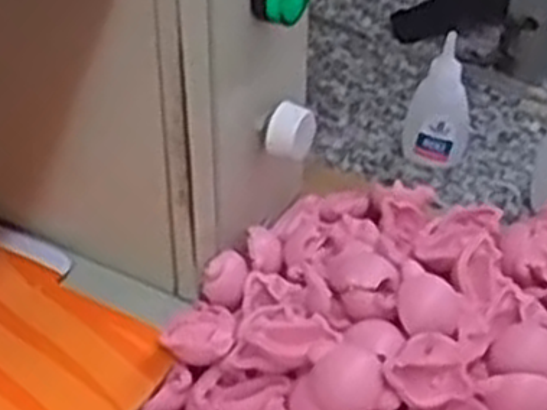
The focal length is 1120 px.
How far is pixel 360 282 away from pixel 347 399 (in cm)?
5.1

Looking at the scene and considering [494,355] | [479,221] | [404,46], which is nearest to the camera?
[494,355]

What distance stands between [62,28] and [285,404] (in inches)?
7.56

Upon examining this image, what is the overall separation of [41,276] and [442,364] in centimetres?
18.8

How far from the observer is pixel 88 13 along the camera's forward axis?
0.489m

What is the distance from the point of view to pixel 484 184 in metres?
0.599

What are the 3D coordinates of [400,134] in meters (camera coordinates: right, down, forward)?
(0.069, -0.038, 0.609)

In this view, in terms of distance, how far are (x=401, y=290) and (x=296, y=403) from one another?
59 mm

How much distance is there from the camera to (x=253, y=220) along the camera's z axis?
0.529 meters

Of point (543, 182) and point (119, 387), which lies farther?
point (543, 182)

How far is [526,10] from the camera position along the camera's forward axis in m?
0.650

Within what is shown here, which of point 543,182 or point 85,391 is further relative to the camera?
point 543,182

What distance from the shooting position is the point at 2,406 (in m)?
0.448

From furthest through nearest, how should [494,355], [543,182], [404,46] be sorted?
[404,46] → [543,182] → [494,355]

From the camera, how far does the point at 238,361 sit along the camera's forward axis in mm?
440

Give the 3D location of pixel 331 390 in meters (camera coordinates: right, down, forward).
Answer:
(0.022, 0.070, 0.418)

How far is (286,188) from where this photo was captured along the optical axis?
0.551m

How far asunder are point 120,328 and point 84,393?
3.6cm

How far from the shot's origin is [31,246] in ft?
1.704

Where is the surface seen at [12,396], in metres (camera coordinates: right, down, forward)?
(-0.103, 0.076, 0.452)

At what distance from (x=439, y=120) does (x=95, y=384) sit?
0.240m

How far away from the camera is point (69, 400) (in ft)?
1.477
